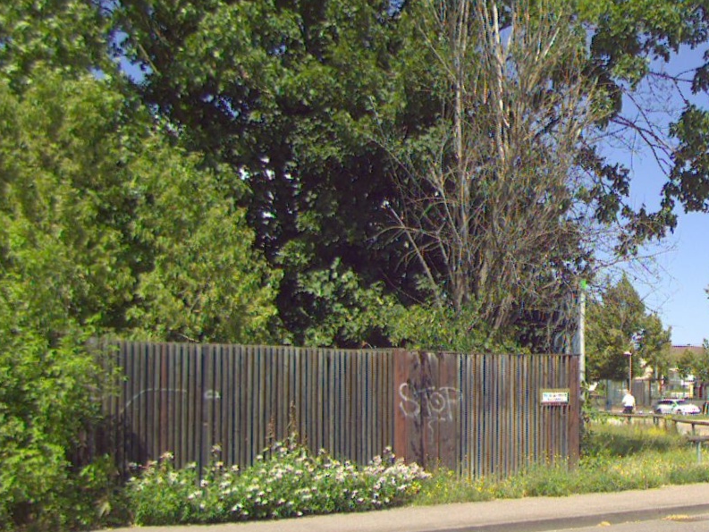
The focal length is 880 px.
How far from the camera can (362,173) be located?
16.4 m

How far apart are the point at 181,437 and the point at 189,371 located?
0.78 m

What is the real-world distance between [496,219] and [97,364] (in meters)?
7.21

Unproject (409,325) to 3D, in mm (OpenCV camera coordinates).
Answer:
(873, 876, 13772)

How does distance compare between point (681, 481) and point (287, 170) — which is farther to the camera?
point (287, 170)

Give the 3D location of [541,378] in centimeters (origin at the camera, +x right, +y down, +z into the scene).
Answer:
(291, 167, 1349)

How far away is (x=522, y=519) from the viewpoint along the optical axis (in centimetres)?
998

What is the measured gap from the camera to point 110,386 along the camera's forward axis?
10.5 meters

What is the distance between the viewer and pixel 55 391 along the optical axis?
10051 millimetres

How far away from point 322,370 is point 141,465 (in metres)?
2.63

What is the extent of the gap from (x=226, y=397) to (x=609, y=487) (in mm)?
5593

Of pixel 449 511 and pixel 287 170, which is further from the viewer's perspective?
pixel 287 170

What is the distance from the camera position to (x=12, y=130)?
42.7ft

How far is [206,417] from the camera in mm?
11299

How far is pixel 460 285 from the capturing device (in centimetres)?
1447

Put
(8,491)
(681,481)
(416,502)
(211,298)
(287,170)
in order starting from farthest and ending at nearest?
(287,170), (681,481), (211,298), (416,502), (8,491)

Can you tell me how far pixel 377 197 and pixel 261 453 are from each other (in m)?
9.31

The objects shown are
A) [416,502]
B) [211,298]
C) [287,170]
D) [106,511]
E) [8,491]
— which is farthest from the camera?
[287,170]

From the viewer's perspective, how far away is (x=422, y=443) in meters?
12.5

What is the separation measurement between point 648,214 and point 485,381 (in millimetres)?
8952

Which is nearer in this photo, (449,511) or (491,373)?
(449,511)

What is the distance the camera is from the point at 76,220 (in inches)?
486

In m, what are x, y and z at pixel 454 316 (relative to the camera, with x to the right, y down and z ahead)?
(1.59, 0.75, 13.99)
